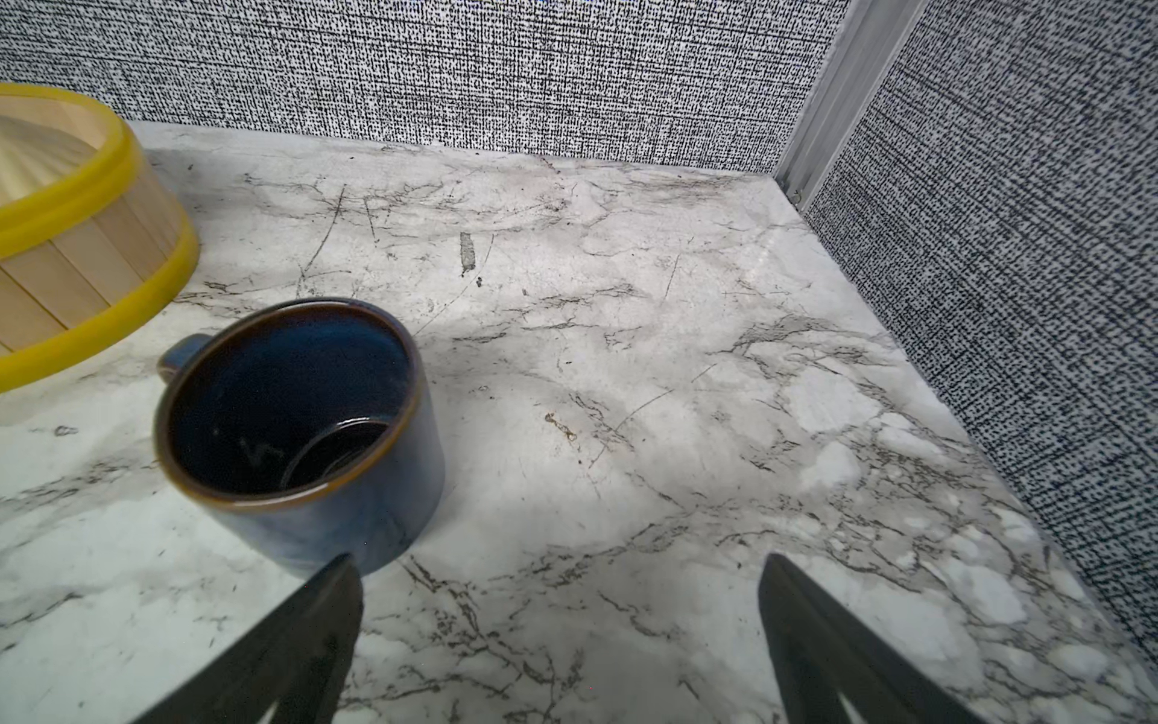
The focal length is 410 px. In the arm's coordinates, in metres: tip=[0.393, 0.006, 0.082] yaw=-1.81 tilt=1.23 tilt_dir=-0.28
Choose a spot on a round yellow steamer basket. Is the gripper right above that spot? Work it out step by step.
Round yellow steamer basket: pixel (98, 239)
Where the gripper would land: (538, 643)
Error right in the image ≈ -0.211 m
Error up in the image ≈ 0.137 m
Image right, in the arm's axes = (cos(yaw), sin(yaw)) = (cos(-1.81), sin(-1.81)) = (-0.237, -0.972)
Image up, in the arm's axes = (-sin(yaw), cos(yaw)) = (0.972, -0.237)
Move = error right × image right + error up × image up = -0.211 × (-0.237, -0.972) + 0.137 × (0.972, -0.237) = (0.183, 0.173) m
Goal = tip + move = (0.393, 0.006) + (0.183, 0.173) = (0.576, 0.179) m
Length of the move = √(0.183² + 0.173²) = 0.252 m
Lined up (within 0.02 m)? 0.252 ≥ 0.02, so no
